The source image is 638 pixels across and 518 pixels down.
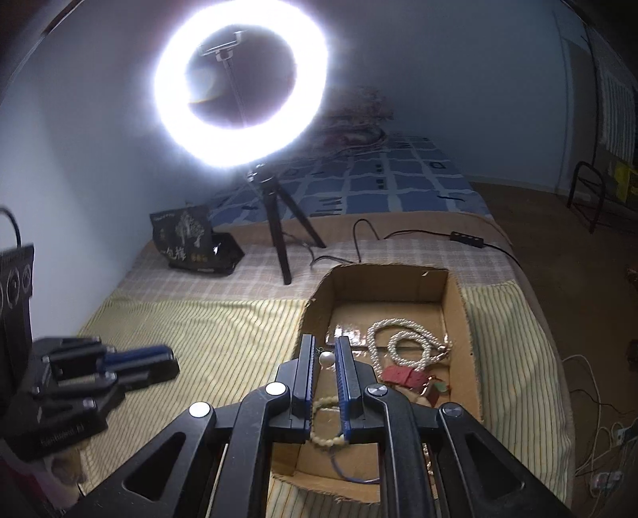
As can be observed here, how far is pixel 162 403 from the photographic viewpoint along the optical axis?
0.269m

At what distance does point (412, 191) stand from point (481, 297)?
1.414ft

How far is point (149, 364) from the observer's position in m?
0.119

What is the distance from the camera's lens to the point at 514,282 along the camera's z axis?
0.301m

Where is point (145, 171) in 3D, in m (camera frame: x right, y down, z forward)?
(-0.589, -0.353, 0.610)

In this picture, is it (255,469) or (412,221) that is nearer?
(255,469)

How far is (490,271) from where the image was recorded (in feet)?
1.116

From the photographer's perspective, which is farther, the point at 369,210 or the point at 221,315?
the point at 369,210

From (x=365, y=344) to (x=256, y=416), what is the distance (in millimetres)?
243

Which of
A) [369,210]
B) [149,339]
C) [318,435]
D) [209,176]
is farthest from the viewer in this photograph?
[209,176]

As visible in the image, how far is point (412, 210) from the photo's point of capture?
0.553 metres

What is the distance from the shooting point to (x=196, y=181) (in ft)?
2.841

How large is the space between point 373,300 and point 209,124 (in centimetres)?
36.8

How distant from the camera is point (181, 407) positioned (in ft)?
0.866

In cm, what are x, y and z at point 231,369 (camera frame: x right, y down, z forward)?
(-12.3, 12.7, 30.6)

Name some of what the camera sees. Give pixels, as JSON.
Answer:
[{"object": "pearl necklace", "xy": [403, 343]}, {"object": "phone clamp", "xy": [221, 48]}, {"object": "ring light", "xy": [239, 84]}]

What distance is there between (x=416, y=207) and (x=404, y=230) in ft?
0.452

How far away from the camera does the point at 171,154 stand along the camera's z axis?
2.327 ft
